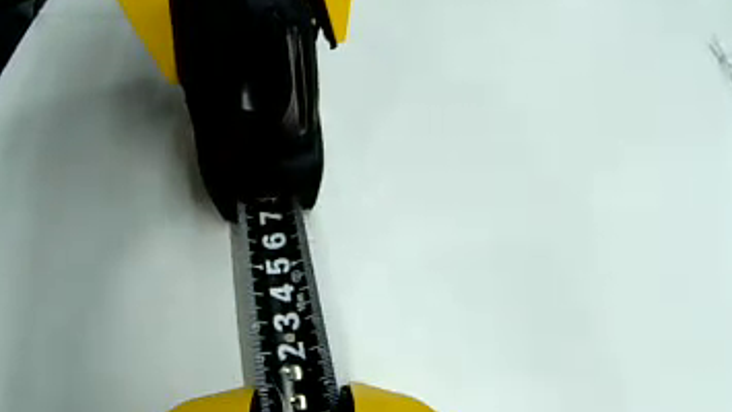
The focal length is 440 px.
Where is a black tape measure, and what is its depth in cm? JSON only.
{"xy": [293, 380], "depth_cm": 11.4}
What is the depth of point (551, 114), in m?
0.200
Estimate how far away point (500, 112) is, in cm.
20.1
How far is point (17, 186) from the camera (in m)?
0.183
